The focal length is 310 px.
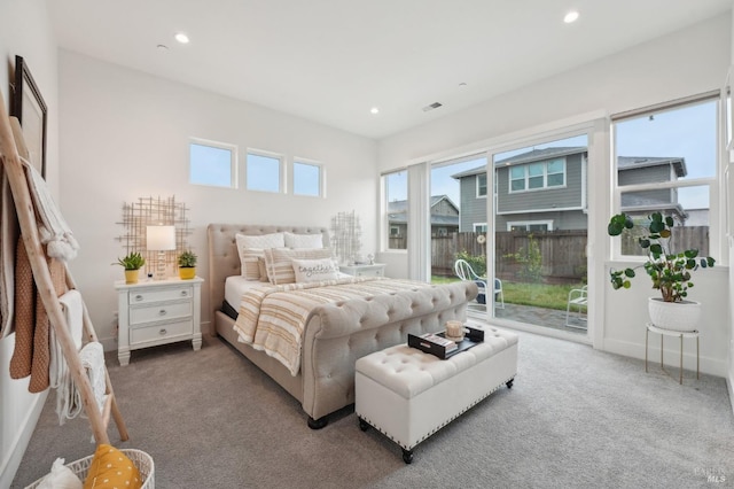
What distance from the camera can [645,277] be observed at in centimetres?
292

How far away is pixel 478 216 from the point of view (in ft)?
14.1

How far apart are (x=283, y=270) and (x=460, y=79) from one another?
9.50 feet

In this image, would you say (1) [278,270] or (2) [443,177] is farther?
(2) [443,177]

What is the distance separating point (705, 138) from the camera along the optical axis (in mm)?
2725

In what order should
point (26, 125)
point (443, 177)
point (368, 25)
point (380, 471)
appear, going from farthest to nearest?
point (443, 177)
point (368, 25)
point (26, 125)
point (380, 471)

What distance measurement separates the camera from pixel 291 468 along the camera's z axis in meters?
1.54

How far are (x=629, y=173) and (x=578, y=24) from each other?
58.6 inches

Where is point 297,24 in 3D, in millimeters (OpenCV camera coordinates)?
(-588, -1860, 2643)

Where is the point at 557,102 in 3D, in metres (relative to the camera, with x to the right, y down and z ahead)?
(2.12, -1.57, 3.47)

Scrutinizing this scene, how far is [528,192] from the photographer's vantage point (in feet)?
12.6

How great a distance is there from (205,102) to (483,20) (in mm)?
3132

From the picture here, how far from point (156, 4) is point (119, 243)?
87.4 inches

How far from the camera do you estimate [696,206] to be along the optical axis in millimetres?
2748

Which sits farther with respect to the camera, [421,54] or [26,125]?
[421,54]

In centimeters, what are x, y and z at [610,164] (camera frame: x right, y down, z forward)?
(245, -80, 314)

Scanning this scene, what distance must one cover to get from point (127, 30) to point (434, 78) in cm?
295

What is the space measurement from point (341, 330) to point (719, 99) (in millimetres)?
3637

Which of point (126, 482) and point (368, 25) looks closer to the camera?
point (126, 482)

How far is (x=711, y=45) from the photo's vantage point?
261 cm

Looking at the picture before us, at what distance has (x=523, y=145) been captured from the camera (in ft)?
12.4

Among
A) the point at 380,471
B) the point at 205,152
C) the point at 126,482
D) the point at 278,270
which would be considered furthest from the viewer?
the point at 205,152

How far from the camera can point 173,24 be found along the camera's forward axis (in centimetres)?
262
